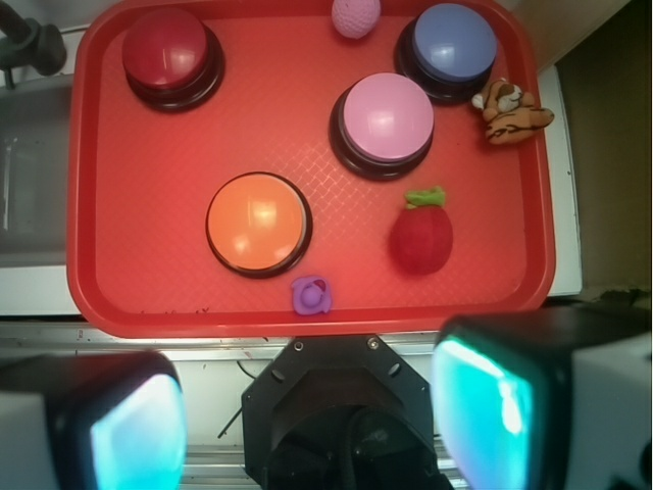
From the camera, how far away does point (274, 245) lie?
0.846 ft

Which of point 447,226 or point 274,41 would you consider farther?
point 274,41

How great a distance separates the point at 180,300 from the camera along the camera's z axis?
287mm

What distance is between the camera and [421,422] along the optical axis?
10.57 inches

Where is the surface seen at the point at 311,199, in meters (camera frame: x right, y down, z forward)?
(0.001, -0.043, 0.291)

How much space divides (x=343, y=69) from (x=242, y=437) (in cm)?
33.9

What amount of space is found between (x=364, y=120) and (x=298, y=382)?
214 mm

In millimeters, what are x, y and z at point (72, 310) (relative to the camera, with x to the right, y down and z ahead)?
(-211, 54, 287)

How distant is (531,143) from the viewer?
286mm

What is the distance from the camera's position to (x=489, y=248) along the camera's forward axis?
0.294 metres

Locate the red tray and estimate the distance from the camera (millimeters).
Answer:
[143, 264], 288 millimeters

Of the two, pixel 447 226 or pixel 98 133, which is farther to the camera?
pixel 98 133

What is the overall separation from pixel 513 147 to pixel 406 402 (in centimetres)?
24.5

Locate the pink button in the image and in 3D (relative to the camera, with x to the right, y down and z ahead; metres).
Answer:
(386,119), at (0.060, -0.102, 0.262)

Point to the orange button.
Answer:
(258, 223)

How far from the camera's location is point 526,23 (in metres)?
0.280

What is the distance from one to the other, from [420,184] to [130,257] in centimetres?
26.2

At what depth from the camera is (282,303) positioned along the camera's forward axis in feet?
0.941

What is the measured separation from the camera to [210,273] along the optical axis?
0.288m
